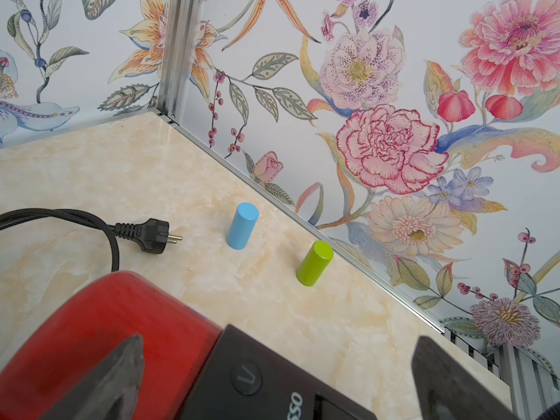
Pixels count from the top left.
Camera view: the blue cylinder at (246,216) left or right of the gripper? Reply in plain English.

I'm going with left.

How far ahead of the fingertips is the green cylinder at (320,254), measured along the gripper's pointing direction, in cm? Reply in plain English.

Estimated 24.1 centimeters.

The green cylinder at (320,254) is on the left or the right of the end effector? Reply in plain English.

Pretty sure it's right.

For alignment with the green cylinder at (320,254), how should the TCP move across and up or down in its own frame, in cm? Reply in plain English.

It's 5.2 centimeters to the right and 15.7 centimeters down.

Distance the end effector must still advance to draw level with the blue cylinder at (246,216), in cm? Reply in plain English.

About 26.0 centimeters along the axis.

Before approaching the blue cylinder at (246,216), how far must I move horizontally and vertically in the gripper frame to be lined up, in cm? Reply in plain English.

The alignment correction needed for the blue cylinder at (246,216) in the gripper frame is 4.2 centimeters to the left and 11.5 centimeters down.

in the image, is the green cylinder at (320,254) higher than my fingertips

Yes.

